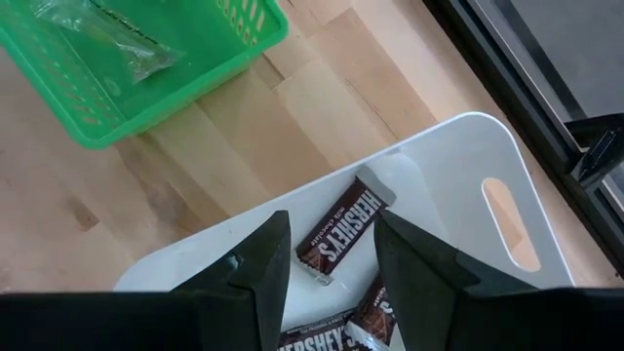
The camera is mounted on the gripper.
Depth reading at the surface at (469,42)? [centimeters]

23.6cm

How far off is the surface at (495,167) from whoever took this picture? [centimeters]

16.7cm

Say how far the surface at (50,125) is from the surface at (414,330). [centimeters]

21.7cm

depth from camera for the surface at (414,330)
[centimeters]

7.8cm

